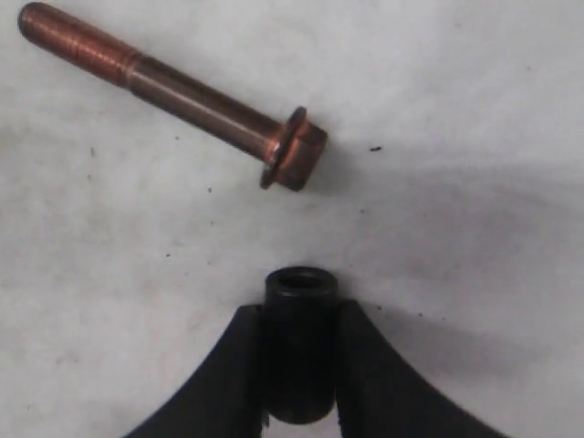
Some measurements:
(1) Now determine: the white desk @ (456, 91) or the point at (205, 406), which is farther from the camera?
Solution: the white desk @ (456, 91)
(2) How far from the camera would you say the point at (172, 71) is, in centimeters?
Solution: 10.1cm
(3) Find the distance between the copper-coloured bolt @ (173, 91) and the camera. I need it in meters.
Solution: 0.100m
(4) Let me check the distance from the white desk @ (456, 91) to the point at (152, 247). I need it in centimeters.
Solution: 8.1cm
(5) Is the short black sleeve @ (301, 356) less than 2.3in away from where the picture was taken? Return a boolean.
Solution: false
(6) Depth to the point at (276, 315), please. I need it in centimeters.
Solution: 10.3cm
